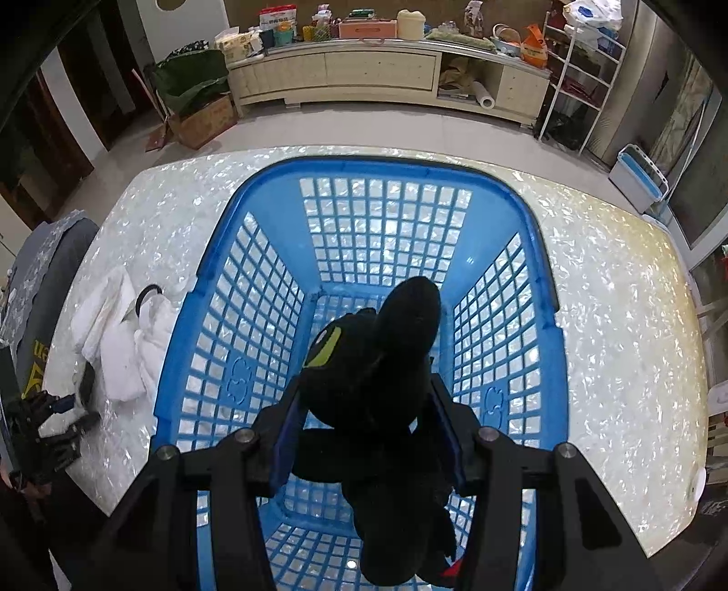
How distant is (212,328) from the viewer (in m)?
0.137

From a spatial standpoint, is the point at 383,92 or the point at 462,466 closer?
the point at 462,466

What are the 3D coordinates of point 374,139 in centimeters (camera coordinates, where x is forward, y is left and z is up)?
(105.8, -3.8, 74.2)

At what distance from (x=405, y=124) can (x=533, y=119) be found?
0.758 metres

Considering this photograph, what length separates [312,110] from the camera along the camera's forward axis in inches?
47.18

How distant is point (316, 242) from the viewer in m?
0.200

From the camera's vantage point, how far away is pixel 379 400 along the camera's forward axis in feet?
0.307

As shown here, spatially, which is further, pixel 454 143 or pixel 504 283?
pixel 454 143

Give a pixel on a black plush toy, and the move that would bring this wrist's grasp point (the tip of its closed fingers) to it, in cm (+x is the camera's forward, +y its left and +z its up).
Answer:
(377, 355), offset (-3.6, -0.3, 2.1)

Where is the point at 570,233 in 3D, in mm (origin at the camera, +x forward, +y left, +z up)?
(292, -276, 103)

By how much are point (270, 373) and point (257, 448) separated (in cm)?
12.2

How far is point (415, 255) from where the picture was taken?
0.208 meters

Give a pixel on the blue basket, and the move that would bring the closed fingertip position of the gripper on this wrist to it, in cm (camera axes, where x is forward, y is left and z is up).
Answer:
(364, 168), offset (1.3, 0.2, 11.5)

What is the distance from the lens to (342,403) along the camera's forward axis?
97 millimetres

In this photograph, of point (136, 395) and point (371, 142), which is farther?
point (371, 142)

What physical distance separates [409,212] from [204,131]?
156.9 cm

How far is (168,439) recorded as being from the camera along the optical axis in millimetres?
92

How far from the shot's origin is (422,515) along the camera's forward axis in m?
0.080

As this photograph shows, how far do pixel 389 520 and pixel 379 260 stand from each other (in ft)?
0.586
